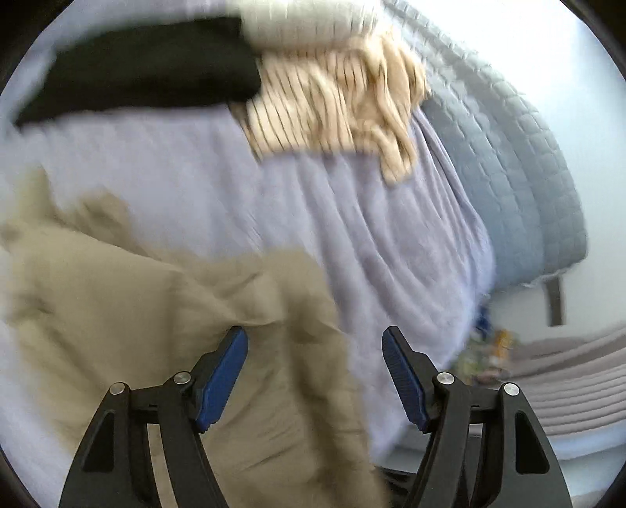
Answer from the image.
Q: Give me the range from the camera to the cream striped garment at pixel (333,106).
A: Roughly 35.6 cm
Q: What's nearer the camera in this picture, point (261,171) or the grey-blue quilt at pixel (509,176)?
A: Point (261,171)
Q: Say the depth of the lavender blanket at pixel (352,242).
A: Roughly 37.5 cm
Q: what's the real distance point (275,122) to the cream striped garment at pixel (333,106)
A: Roughly 10.8 cm
